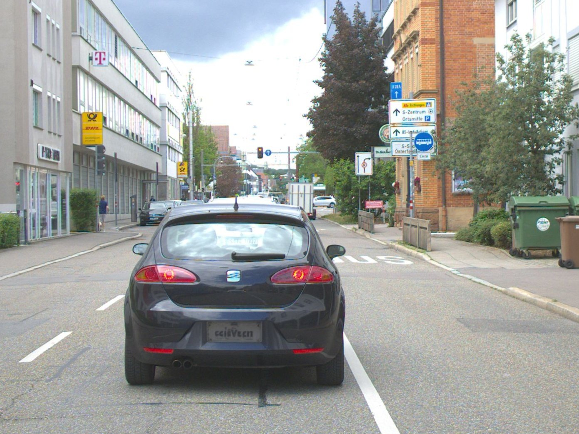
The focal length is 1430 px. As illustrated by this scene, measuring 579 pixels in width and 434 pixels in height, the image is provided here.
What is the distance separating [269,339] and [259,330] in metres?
0.10

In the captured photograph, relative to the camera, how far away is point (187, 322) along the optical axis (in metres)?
10.3

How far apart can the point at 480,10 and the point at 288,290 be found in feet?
144

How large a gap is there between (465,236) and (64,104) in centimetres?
1681

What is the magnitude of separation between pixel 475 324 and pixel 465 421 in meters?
7.78

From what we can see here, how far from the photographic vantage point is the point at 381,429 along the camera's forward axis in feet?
30.9

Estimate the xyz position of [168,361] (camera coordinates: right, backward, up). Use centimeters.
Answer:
(-89, -1046, -105)

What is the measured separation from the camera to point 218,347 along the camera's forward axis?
10425 millimetres

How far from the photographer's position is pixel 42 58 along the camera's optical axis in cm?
4754

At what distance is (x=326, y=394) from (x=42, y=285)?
53.7 feet

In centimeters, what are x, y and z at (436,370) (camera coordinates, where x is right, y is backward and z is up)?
(130, -1265, -135)

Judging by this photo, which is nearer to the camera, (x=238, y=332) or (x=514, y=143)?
(x=238, y=332)

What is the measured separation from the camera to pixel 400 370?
1263 centimetres

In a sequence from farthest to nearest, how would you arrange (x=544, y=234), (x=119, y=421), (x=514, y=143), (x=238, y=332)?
1. (x=514, y=143)
2. (x=544, y=234)
3. (x=238, y=332)
4. (x=119, y=421)

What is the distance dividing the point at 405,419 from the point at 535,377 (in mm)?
2752

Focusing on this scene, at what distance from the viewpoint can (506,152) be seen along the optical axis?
117 feet

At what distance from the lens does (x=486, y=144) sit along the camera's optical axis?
129 feet

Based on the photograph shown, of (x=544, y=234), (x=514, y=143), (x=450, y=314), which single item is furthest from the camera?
(x=514, y=143)

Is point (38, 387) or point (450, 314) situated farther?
point (450, 314)

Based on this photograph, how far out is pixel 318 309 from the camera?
34.3 ft

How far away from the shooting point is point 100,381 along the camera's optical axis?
39.2ft

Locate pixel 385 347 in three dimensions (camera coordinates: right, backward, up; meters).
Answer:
(0.98, -14.62, -1.32)

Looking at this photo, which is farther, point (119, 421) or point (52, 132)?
point (52, 132)
